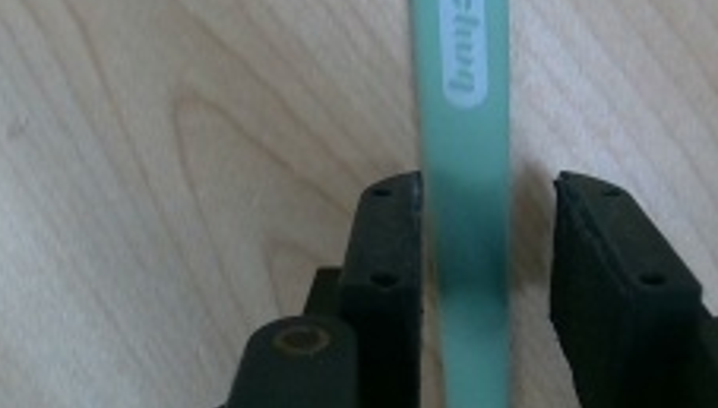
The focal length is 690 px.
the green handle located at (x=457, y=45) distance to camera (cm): 11
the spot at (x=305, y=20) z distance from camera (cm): 11
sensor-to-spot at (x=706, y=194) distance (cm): 11
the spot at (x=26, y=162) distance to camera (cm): 12
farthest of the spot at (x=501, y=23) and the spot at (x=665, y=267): spot at (x=501, y=23)
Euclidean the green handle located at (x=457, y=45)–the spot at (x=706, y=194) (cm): 5
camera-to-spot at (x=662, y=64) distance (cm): 11
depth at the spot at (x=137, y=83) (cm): 11
